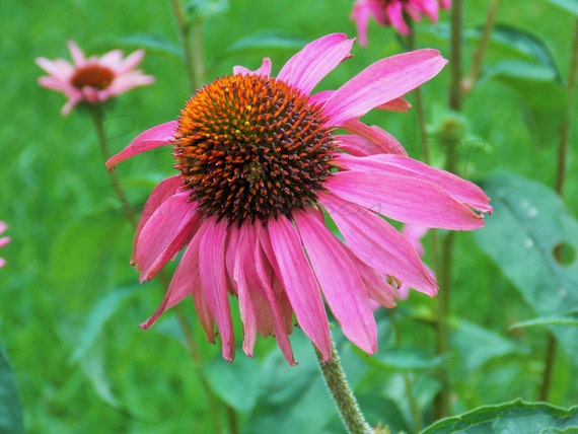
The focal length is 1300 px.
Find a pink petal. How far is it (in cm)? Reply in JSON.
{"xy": [403, 200], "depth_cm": 26.7}
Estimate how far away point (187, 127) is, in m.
0.294
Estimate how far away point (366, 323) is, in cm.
26.5
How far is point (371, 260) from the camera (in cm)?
26.9
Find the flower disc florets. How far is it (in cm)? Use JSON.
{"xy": [253, 148], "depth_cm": 28.6}
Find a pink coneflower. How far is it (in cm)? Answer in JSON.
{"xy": [286, 195], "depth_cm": 28.2}
